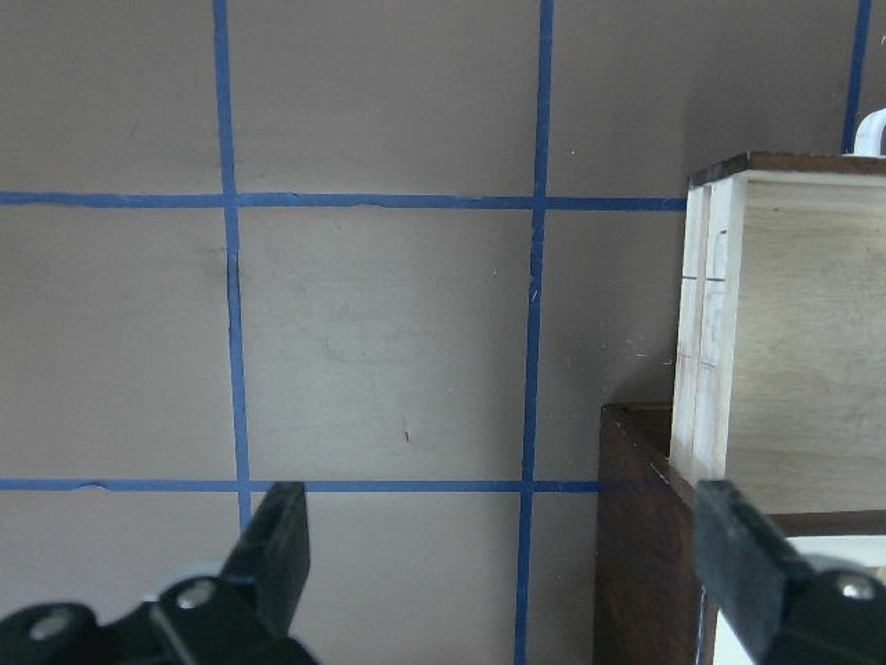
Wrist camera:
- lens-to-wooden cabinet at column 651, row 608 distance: 40.9 cm
